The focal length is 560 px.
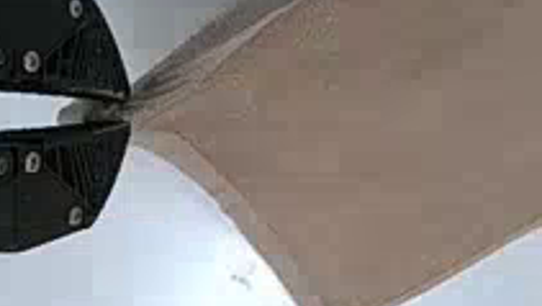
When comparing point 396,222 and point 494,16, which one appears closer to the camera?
point 494,16

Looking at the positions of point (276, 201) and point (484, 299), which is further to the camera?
point (484, 299)

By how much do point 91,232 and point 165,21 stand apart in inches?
5.56

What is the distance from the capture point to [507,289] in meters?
0.433

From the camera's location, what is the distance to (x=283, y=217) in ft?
1.181

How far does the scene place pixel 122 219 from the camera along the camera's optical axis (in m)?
0.352

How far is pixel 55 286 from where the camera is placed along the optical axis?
0.369m

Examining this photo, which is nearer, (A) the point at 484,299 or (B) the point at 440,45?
(B) the point at 440,45

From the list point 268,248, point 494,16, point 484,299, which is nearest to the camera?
point 494,16

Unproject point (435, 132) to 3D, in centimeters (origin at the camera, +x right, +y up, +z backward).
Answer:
(10.4, 1.3, -34.5)

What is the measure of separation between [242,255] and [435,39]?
18.6 cm

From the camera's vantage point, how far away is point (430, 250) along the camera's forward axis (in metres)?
0.389

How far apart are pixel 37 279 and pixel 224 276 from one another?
0.115 meters

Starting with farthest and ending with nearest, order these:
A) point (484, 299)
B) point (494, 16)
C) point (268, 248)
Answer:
point (484, 299) > point (268, 248) > point (494, 16)

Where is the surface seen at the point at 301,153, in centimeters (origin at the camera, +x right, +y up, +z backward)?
(1.9, 0.0, -34.0)

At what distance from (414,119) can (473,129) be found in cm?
4.2

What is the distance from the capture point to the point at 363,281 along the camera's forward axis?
39.4 centimetres

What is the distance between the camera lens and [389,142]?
344 millimetres

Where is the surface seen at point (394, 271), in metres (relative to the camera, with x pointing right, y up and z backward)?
(0.087, -0.083, -0.394)

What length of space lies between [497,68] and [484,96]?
0.77 inches

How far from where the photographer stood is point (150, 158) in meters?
0.335

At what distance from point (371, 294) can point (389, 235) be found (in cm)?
5.0

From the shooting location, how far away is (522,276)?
0.430m
